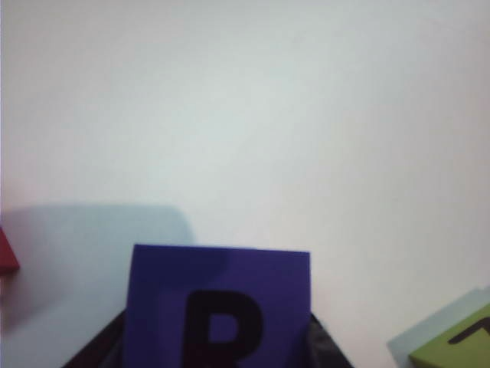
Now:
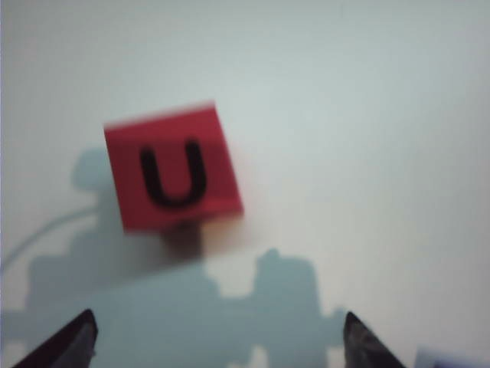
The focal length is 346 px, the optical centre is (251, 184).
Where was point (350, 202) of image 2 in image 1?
[162, 212]
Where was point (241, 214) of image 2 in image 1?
[14, 274]
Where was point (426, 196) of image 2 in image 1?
[251, 178]
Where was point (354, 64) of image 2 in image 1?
[130, 48]
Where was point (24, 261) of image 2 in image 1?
out of view
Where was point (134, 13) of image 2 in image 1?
out of view
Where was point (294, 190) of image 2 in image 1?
[84, 219]
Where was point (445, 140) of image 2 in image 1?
[256, 109]
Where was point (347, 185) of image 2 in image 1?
[153, 192]
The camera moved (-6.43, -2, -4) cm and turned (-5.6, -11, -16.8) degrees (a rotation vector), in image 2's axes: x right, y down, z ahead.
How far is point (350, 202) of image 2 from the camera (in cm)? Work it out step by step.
Match in image 1: (162, 212)
Lens distortion: small
Corrected for the turn = (162, 212) rotated by (5.6, 11, 16.8) degrees = (230, 162)
Shift in x = 230 - 350 = -120 px
Pixels from centre = 230 - 251 = -21 px
Depth = (focal length · move right - pixels from centre · move ahead) / shift = (346 · (-6.43) - (-21) · (-4)) / (-120) = (-2224.78 - 84) / (-120) = -2308.78 / (-120) = 19.2 cm
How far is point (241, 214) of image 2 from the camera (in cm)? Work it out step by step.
Match in image 1: (14, 274)
Lens distortion: small
Corrected for the turn = (14, 274) rotated by (5.6, 11, 16.8) degrees = (93, 177)
Shift in x = 93 - 241 = -148 px
Pixels from centre = 93 - 251 = -158 px
Depth = (focal length · move right - pixels from centre · move ahead) / shift = (346 · (-6.43) - (-158) · (-4)) / (-148) = (-2224.78 - 632) / (-148) = -2856.78 / (-148) = 19.3 cm
